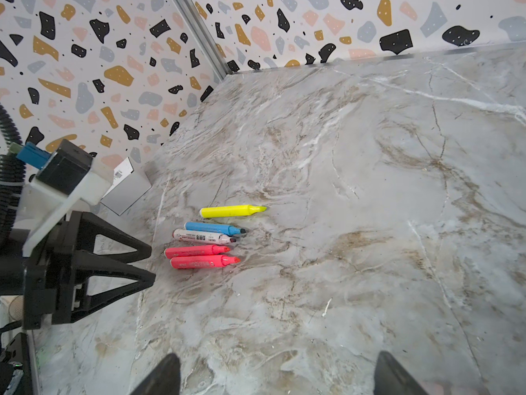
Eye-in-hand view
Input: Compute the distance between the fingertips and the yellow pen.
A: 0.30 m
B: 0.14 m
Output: A
